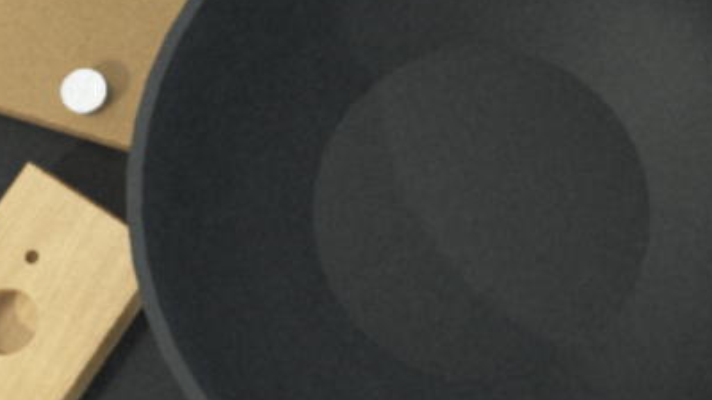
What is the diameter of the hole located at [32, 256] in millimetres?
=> Roughly 5 mm.
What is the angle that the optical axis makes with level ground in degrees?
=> Roughly 79 deg.
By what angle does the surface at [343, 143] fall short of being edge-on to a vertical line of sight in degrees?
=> Roughly 90 deg.
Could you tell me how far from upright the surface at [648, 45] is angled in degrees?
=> Roughly 52 deg.
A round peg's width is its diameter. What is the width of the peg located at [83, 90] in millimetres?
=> Roughly 16 mm.
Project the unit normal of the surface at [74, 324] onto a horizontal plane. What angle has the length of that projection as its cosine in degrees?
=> Roughly 90 deg.
